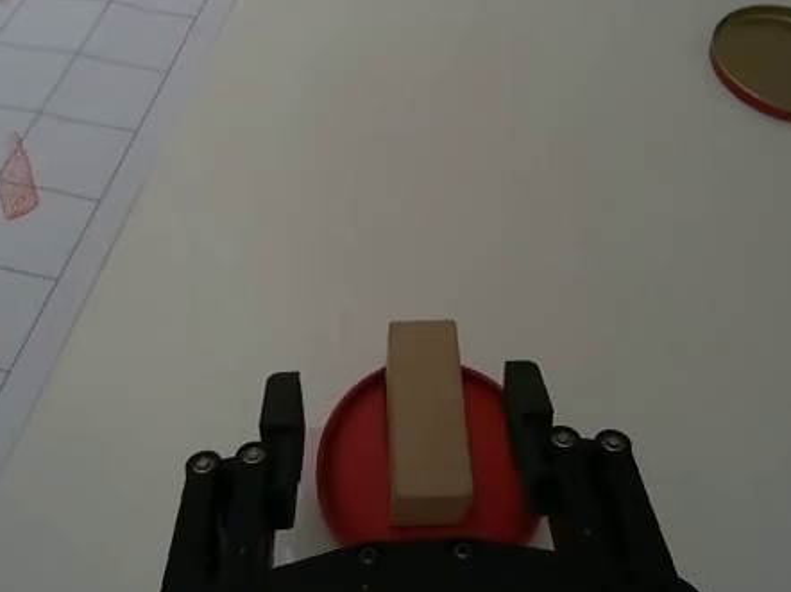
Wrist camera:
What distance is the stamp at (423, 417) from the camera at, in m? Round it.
0.17
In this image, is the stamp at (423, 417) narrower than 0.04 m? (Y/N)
Y
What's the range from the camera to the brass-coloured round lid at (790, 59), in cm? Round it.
29
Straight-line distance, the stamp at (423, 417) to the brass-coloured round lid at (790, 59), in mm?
225
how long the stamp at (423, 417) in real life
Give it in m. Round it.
0.05
